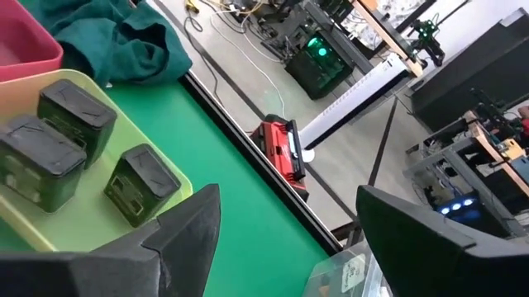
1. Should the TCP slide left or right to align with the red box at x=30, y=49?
left
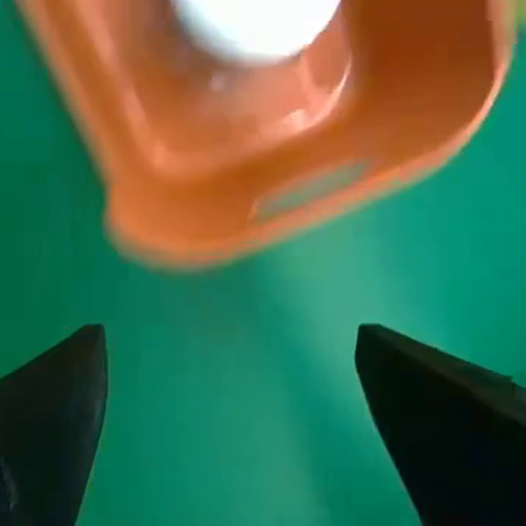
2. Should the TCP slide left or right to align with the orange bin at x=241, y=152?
right
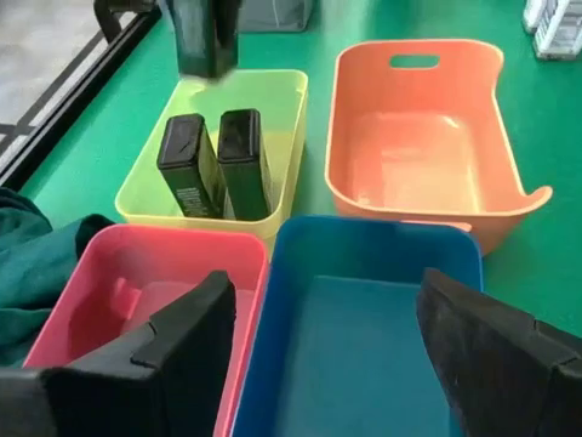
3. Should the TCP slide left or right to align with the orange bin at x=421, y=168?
right
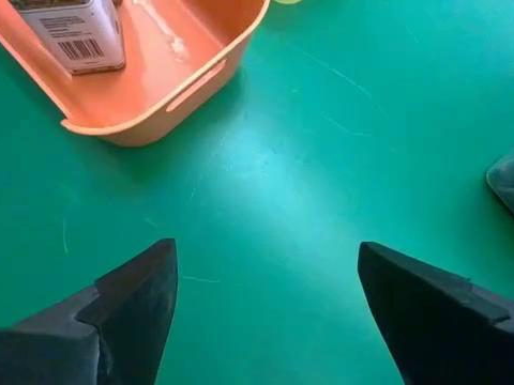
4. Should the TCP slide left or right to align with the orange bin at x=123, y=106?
left
